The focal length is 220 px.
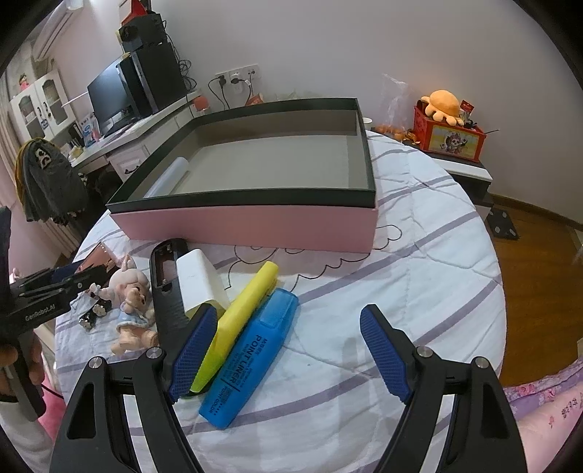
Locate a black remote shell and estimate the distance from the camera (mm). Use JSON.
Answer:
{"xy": [165, 287], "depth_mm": 166}

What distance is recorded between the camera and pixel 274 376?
12.3 centimetres

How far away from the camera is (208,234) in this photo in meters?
0.189

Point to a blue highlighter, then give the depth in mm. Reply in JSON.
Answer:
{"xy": [251, 356], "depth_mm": 123}

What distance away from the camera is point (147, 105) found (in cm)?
74.9

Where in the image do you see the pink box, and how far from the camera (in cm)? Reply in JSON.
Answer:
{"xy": [247, 218], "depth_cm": 16.5}

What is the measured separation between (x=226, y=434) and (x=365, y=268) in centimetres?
15.2

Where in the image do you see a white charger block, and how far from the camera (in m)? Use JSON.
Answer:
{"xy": [198, 282], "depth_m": 0.138}

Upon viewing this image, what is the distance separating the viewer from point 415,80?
2.254 feet

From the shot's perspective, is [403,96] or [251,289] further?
[403,96]

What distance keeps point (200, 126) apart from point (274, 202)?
0.961 feet

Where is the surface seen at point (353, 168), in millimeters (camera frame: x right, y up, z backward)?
(75, 91, -235)

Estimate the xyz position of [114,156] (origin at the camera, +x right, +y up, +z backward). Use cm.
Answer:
(-81.6, 44.0, -76.1)

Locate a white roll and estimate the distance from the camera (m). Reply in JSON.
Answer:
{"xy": [165, 178], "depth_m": 0.269}

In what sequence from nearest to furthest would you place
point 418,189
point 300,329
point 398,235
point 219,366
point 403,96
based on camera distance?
point 219,366 < point 300,329 < point 398,235 < point 418,189 < point 403,96

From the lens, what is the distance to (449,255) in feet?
0.495

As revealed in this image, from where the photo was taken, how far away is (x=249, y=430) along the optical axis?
10.2 centimetres

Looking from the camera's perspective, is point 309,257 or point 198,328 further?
point 309,257

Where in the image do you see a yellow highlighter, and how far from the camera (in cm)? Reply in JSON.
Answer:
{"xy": [241, 320], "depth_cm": 13.0}

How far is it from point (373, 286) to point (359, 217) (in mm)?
50

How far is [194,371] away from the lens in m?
0.080

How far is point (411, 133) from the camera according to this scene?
0.862 m

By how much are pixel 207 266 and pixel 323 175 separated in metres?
0.158
